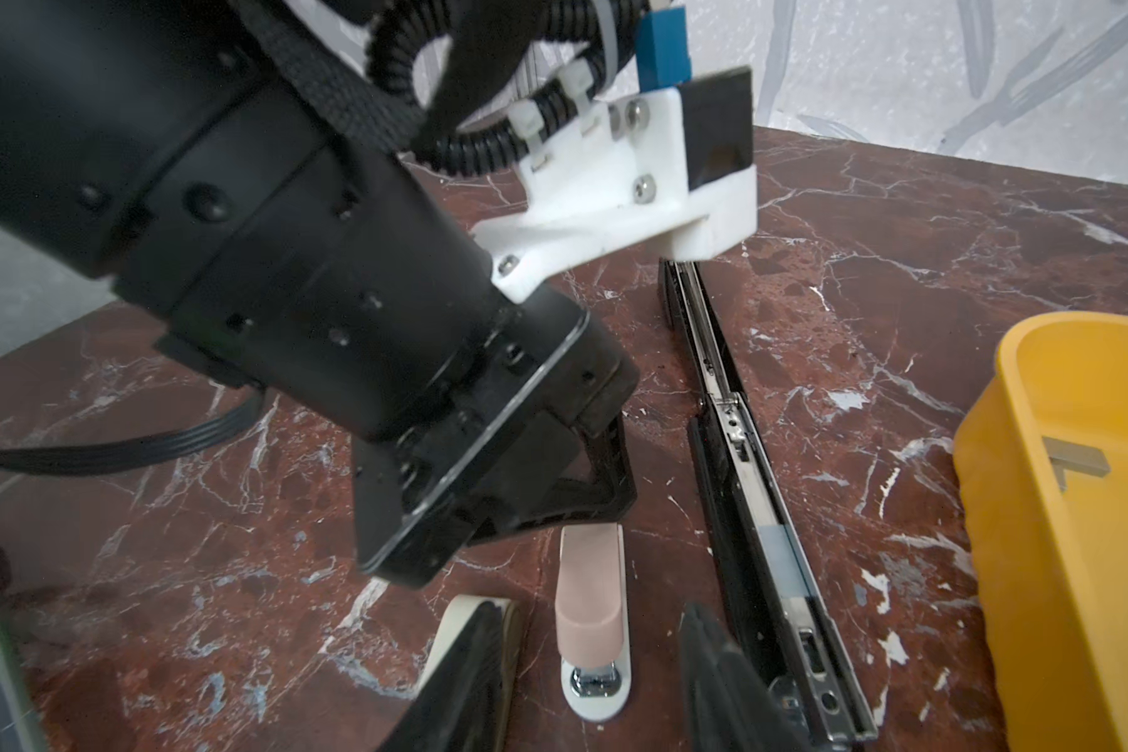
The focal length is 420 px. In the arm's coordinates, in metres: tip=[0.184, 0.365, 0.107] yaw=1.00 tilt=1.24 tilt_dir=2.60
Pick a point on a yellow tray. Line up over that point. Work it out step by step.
Yellow tray: at (1071, 358)
Going straight down, the gripper lands at: (605, 699)
Error right in the picture ≈ 0.225 m
Error up in the picture ≈ 0.111 m
Picture right, in the arm's axes = (cos(yaw), sin(yaw)) = (cos(1.00), sin(1.00)) = (0.540, 0.841)
Picture up, in the arm's axes = (-sin(yaw), cos(yaw)) = (-0.841, 0.540)
Move = error right · picture right + error up · picture up = 0.225 · (0.540, 0.841) + 0.111 · (-0.841, 0.540) = (0.028, 0.249) m
New position = tip + move = (0.184, 0.365) + (0.028, 0.249) = (0.212, 0.614) m
Length of the move = √(0.028² + 0.249²) = 0.251 m
Lined up already (within 0.02 m)? 0.251 ≥ 0.02, so no
